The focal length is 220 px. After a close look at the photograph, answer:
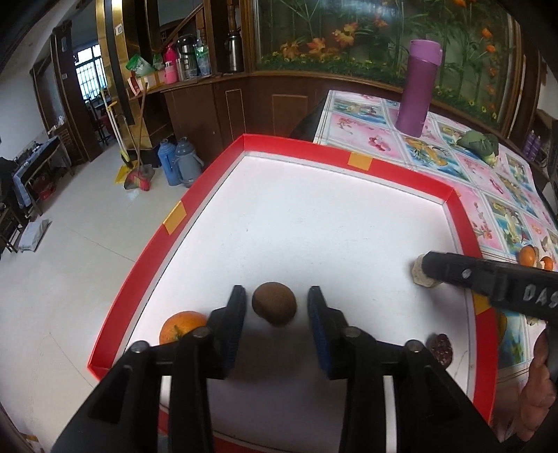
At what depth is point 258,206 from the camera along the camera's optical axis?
179mm

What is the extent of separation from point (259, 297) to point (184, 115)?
1488 mm

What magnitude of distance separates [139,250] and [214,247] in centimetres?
123.3

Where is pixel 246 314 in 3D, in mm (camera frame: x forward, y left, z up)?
(121, 18, -47)

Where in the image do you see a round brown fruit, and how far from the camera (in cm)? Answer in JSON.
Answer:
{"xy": [274, 303], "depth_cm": 10.7}

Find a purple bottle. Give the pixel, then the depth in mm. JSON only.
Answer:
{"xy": [417, 89], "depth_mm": 263}

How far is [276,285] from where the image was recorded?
11.3cm

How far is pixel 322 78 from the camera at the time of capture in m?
0.936

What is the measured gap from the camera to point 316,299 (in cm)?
10.4

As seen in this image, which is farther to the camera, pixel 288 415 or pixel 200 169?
pixel 200 169

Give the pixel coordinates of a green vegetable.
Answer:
(480, 143)

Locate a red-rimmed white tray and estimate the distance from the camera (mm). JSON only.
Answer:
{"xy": [349, 153], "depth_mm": 199}

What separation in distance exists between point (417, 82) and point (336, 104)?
0.196 meters

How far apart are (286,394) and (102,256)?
59.81 inches

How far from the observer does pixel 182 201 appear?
0.148 m

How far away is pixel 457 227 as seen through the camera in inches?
6.40

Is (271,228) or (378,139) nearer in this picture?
(271,228)

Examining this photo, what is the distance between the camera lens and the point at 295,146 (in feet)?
0.697

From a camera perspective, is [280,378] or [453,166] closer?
[280,378]

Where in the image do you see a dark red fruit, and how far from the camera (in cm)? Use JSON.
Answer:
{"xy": [441, 348], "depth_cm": 9.1}

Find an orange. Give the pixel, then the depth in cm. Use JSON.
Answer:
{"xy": [183, 326], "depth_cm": 8.8}

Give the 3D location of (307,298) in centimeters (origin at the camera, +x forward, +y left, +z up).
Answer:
(12.1, -1.8, -3.6)

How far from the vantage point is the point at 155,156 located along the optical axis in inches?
61.74
